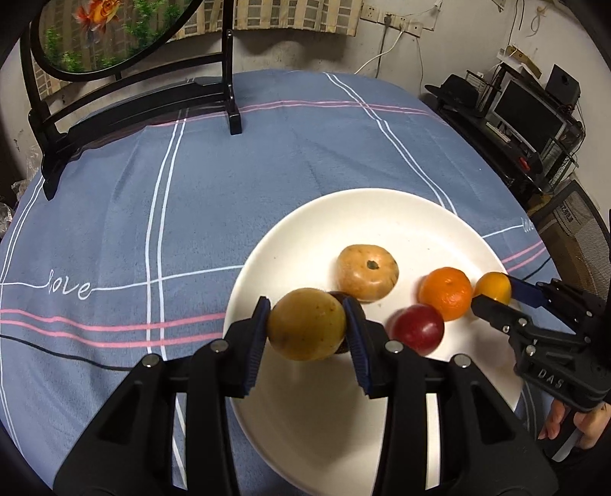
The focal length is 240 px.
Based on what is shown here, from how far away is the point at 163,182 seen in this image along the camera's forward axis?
221 mm

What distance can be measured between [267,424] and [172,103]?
0.399 metres

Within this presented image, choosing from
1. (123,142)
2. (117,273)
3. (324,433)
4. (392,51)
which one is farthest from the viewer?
(392,51)

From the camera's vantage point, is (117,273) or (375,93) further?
(375,93)

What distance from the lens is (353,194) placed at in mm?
194

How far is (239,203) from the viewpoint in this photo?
21.7 centimetres

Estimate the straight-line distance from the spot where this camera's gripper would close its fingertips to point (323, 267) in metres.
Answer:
0.051

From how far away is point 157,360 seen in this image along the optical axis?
0.209ft

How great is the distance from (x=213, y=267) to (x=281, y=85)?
37.8 cm

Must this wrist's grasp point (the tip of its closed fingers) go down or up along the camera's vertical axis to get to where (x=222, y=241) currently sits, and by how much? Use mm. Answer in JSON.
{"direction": "up", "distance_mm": 36}

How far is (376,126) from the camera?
31.4cm

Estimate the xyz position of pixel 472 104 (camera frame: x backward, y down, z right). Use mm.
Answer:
(-767, -668, 809)

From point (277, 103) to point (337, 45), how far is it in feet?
2.456

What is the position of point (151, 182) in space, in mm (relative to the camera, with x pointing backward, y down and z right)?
(-219, -68, -174)

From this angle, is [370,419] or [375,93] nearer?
[370,419]

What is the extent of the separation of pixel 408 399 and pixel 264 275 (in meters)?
0.118

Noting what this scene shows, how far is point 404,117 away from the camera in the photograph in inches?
13.72

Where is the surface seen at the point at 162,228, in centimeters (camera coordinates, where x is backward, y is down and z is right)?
(-18.9, -1.3, -13.2)

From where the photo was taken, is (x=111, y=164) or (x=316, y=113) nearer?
(x=111, y=164)

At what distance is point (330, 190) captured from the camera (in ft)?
0.771

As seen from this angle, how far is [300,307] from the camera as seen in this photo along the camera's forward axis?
0.330ft

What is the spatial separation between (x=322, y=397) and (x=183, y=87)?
410 millimetres

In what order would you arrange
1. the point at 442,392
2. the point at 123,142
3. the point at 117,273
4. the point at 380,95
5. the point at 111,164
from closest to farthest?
1. the point at 442,392
2. the point at 117,273
3. the point at 111,164
4. the point at 123,142
5. the point at 380,95

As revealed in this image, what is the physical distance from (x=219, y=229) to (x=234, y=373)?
0.150 meters

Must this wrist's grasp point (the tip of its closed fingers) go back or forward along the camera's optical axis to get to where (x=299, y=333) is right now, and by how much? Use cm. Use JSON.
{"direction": "back", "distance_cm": 3.5}

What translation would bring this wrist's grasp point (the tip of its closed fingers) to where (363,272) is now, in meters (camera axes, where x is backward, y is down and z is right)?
(-0.022, -0.015, 0.039)

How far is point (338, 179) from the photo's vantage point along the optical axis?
0.805ft
